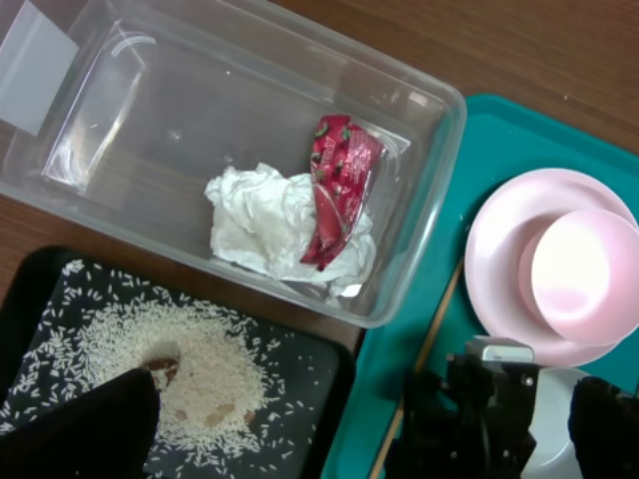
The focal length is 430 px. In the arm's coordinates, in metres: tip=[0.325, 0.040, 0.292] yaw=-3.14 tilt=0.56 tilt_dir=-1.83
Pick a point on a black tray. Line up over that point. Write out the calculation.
Black tray: at (37, 281)
Going straight down, the gripper lands at: (313, 312)
Offset right in the image ≈ -0.223 m
Offset up in the image ≈ 0.020 m
Image right, in the arm's axes = (cos(yaw), sin(yaw)) = (cos(-3.14), sin(-3.14)) = (-1.000, -0.002)
Image up, in the arm's axes = (-sin(yaw), cos(yaw)) = (0.002, -1.000)
Move = offset right · image right + offset up · image up = -0.223 · (-1.000, -0.002) + 0.020 · (0.002, -1.000) = (0.223, -0.020) m
New position = tip + move = (0.325, 0.040) + (0.223, -0.020) = (0.548, 0.020) m
Length of the move = √(0.223² + (-0.020)²) = 0.224 m
Lined up to begin with (within 0.02 m)? 0.224 ≥ 0.02, so no
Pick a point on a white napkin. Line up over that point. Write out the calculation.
White napkin: at (262, 230)
Going straight down, the gripper lands at: (313, 312)
Offset right in the image ≈ -0.040 m
Offset up in the image ≈ 0.062 m
Image right, in the arm's axes = (cos(yaw), sin(yaw)) = (cos(-3.14), sin(-3.14)) = (-1.000, -0.002)
Image up, in the arm's axes = (-sin(yaw), cos(yaw)) = (0.002, -1.000)
Move = offset right · image right + offset up · image up = -0.040 · (-1.000, -0.002) + 0.062 · (0.002, -1.000) = (0.040, -0.062) m
New position = tip + move = (0.325, 0.040) + (0.040, -0.062) = (0.365, -0.022) m
Length of the move = √(0.040² + (-0.062)²) = 0.074 m
Lined up to begin with (within 0.02 m)? 0.074 ≥ 0.02, so no
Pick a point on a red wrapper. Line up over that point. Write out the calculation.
Red wrapper: at (345, 148)
Going straight down, the gripper lands at: (313, 312)
Offset right in the image ≈ 0.025 m
Offset up in the image ≈ 0.133 m
Image right, in the arm's axes = (cos(yaw), sin(yaw)) = (cos(-3.14), sin(-3.14)) = (-1.000, -0.002)
Image up, in the arm's axes = (-sin(yaw), cos(yaw)) = (0.002, -1.000)
Move = offset right · image right + offset up · image up = 0.025 · (-1.000, -0.002) + 0.133 · (0.002, -1.000) = (-0.025, -0.133) m
New position = tip + move = (0.325, 0.040) + (-0.025, -0.133) = (0.300, -0.093) m
Length of the move = √((-0.025)² + (-0.133)²) = 0.135 m
Lined up to begin with (within 0.02 m)? 0.135 ≥ 0.02, so no
